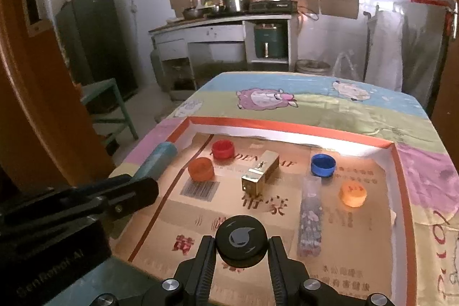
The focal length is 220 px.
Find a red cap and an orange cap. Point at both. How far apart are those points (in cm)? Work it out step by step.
Red cap: at (221, 149), depth ≈ 28.8 cm
Orange cap: at (201, 169), depth ≈ 25.4 cm
Difference in the image plane ≈ 3.4 cm
Depth difference = 28.8 - 25.4 = 3.4 cm
Straight-line distance = √(difference in the image plane² + depth difference²) = √(3.4² + 3.4²) = 4.8 cm
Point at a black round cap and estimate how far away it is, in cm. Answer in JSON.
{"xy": [241, 241], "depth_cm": 11.9}
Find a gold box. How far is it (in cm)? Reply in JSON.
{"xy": [260, 172], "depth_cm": 23.2}
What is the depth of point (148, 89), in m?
2.384
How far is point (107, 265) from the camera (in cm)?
19.6
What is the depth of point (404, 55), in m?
1.027
